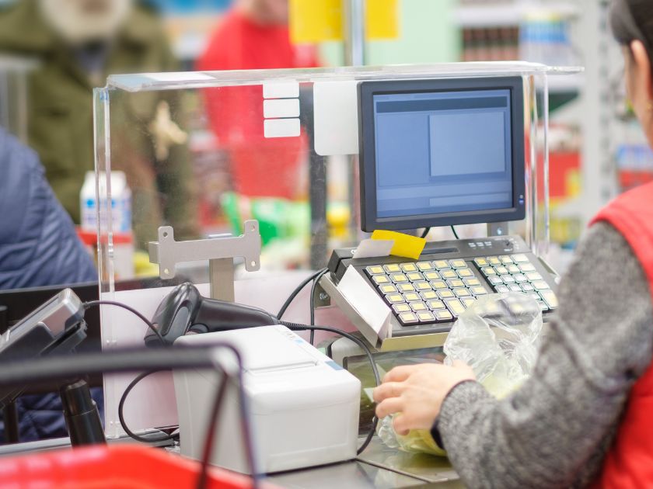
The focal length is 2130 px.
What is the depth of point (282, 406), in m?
2.682
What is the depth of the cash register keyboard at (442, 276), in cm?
295.0
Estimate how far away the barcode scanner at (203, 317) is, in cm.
283.8
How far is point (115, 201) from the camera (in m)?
2.957
